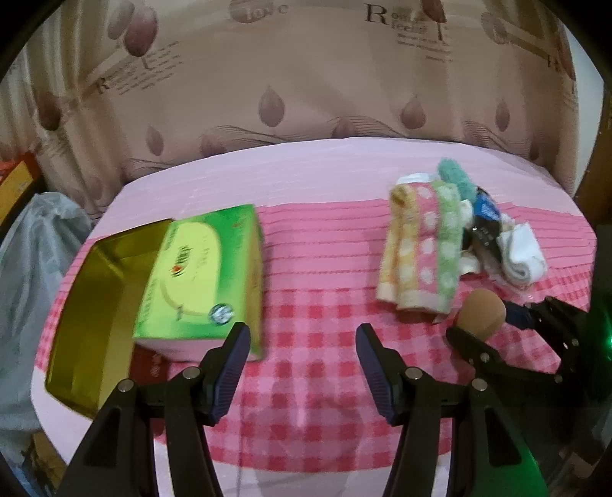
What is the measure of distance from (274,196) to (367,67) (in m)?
0.294

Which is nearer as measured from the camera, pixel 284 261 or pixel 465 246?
pixel 465 246

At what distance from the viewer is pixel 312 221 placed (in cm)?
28.0

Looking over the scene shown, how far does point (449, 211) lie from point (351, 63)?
32.5cm

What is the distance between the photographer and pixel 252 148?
1.346ft

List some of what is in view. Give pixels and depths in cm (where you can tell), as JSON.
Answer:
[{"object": "open gold tin", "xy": [95, 302]}, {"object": "round table", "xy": [306, 168], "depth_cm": 34.7}, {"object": "green tissue box", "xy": [202, 275], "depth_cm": 17.9}, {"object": "curtain", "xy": [306, 77], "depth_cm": 31.9}, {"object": "grey bag", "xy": [30, 249]}]

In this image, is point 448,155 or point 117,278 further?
point 448,155

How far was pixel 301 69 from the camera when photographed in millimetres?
306

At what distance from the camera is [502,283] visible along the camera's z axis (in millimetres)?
176

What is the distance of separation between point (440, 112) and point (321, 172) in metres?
0.299

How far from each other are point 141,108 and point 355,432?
2.056 ft

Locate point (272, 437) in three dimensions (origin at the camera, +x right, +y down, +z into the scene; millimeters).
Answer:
(-25, 146, 154)

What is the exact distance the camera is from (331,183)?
1.048 feet

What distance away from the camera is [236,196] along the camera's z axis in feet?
1.080

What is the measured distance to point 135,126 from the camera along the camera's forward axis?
1.178 feet

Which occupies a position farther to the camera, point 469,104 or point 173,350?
point 469,104

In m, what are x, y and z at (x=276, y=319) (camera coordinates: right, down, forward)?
(-0.025, 0.054, 0.216)

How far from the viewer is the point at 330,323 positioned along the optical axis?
0.207 metres
